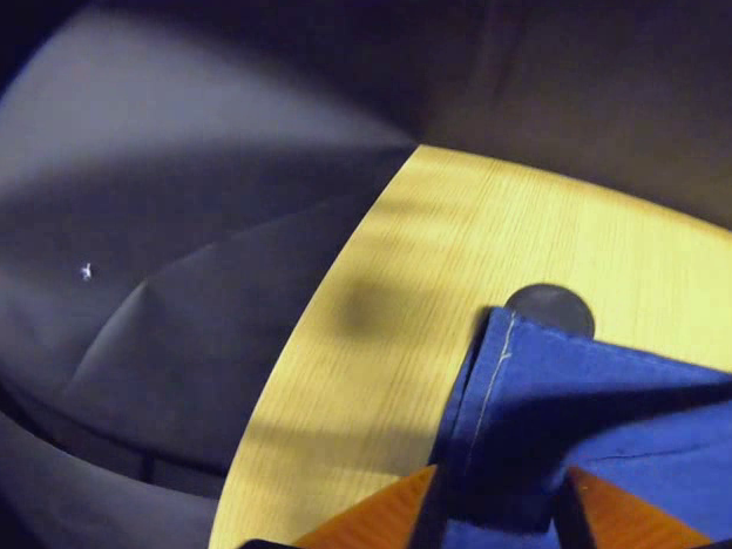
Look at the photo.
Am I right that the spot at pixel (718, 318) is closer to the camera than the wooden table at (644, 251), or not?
Yes

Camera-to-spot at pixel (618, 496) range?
About 0.082 m

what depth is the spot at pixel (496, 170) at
About 0.377 m

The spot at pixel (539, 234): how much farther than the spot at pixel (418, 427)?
About 0.084 m

